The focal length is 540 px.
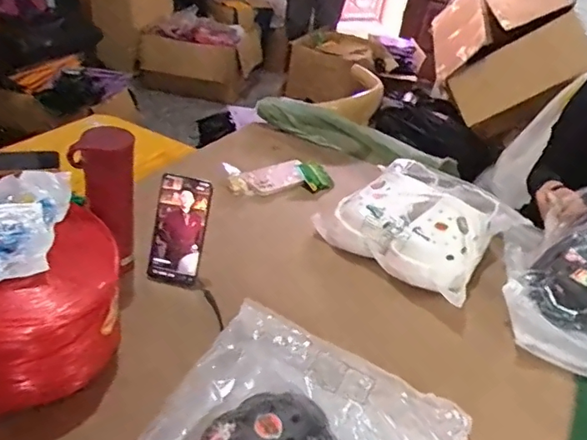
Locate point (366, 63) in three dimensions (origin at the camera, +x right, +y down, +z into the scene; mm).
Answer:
(378, -813, 2810)

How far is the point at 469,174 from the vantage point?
2.638 metres

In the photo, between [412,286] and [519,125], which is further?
[519,125]

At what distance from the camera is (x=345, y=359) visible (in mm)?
705

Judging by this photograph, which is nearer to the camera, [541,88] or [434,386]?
[434,386]

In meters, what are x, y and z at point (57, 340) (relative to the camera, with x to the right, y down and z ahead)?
(-0.247, 0.126, 0.552)

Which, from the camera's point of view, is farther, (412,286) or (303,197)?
(303,197)

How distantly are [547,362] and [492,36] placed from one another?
2.069m

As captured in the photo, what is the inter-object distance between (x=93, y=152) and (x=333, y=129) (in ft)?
2.677

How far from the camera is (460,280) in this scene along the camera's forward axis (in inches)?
33.92

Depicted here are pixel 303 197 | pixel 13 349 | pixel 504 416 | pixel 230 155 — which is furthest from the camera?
pixel 230 155

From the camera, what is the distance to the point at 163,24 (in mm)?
2524

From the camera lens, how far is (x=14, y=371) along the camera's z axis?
54.1 centimetres

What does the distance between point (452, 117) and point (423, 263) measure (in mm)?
1962

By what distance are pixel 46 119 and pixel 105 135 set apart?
1343 mm

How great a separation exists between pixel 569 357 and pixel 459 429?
0.249 metres

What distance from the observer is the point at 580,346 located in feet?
2.572

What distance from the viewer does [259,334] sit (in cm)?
69.1

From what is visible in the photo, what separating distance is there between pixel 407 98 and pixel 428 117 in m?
0.185

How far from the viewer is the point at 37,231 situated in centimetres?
62.0

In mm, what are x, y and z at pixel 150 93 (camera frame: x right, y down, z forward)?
(-714, -631, 2657)

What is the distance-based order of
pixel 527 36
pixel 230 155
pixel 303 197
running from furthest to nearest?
pixel 527 36
pixel 230 155
pixel 303 197

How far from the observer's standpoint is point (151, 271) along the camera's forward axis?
77.2 cm
